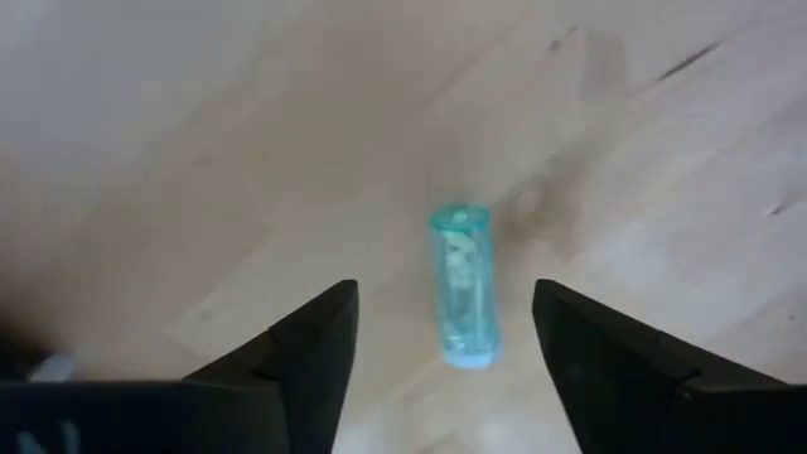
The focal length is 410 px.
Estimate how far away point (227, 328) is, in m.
0.176
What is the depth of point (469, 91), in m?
0.147
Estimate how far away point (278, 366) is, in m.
0.063
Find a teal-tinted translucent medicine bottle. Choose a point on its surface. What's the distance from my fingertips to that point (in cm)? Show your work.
Where the fingertips would meet: at (445, 302), depth ≈ 11.0 cm
Teal-tinted translucent medicine bottle: at (460, 221), depth ≈ 16.0 cm
Forward = object depth − fingertip depth = 16.0 − 11.0 = 5.0 cm
Right of the fingertips ≈ 1.1 cm
Down from the fingertips ≈ -2.3 cm
Straight-line distance = √(forward² + right² + down²) = √(5.0² + 1.1² + (-2.3)²) = 5.6 cm
